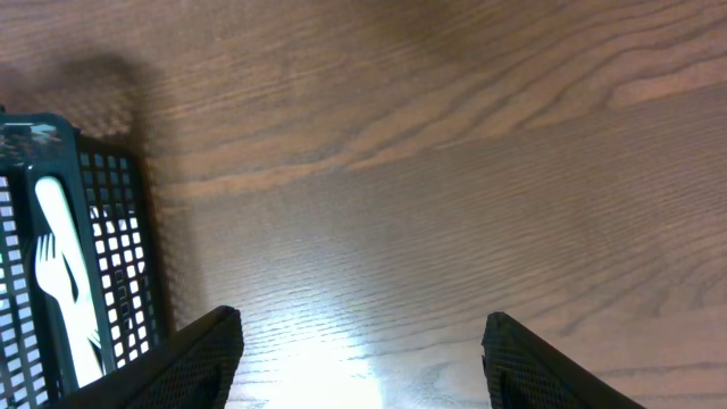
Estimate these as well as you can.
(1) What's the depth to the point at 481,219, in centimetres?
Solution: 31cm
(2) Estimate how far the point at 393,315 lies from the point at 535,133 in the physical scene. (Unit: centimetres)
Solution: 19cm
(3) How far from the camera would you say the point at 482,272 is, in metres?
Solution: 0.31m
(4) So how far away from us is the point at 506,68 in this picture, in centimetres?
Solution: 30cm
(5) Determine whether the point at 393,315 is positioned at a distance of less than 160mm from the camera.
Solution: no
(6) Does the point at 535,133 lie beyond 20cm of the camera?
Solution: yes
